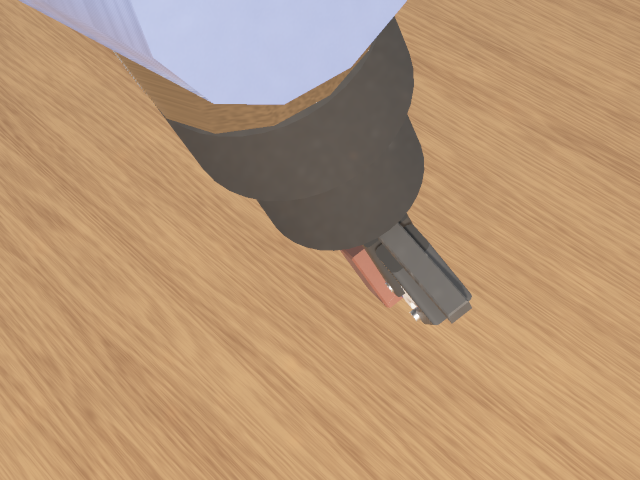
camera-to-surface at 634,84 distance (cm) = 80.5
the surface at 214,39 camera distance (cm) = 23.9
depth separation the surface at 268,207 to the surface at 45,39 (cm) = 51.5
